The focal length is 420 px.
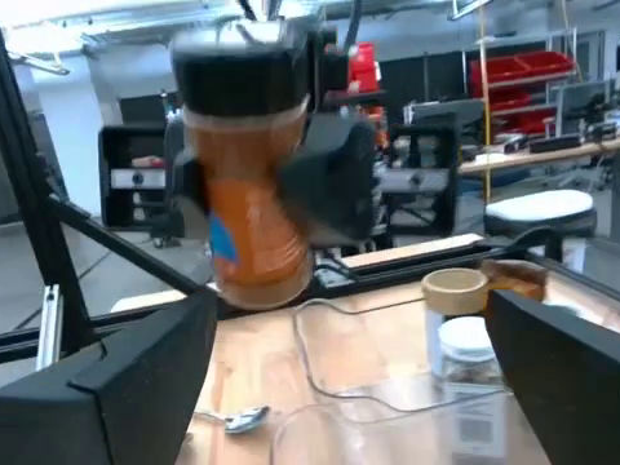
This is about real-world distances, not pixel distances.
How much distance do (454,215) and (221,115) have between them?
132 mm

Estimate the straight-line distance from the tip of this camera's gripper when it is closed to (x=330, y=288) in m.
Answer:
0.575

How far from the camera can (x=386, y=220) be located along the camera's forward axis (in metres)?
0.216

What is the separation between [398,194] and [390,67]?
16.329ft

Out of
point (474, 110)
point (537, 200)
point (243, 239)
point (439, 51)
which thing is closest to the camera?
point (243, 239)

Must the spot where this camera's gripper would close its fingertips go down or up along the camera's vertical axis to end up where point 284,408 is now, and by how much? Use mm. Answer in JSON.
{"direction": "down", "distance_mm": 165}

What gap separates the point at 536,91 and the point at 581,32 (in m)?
1.080

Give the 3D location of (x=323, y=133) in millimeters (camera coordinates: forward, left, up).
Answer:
(176, -6, 42)

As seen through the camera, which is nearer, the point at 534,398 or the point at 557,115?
the point at 534,398

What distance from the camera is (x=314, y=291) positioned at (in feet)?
2.229

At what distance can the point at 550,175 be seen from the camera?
13.332ft

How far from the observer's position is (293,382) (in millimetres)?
477

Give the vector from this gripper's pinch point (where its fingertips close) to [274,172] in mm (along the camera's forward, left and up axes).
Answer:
(36, 23, 40)

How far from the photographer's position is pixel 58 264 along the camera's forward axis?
60.4cm

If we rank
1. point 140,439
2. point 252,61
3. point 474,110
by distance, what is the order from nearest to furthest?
point 140,439 < point 252,61 < point 474,110

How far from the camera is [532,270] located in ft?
1.263

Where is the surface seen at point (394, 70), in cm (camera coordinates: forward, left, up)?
(476.0, -96.3, 184.8)

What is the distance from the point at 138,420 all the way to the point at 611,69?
19.132 feet

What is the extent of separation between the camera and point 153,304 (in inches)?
29.01

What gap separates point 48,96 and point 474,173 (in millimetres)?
4493

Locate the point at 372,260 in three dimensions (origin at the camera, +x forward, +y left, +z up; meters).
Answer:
(0.779, -0.116, -0.052)

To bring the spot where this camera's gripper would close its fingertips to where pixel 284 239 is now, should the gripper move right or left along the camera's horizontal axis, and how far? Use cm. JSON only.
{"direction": "left", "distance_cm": 2.0}

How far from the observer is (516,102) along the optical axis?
4.091 metres

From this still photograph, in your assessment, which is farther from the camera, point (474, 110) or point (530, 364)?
point (474, 110)

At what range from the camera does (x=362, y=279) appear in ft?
2.255

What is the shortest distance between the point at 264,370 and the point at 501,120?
4264 mm

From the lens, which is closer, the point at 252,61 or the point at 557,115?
the point at 252,61
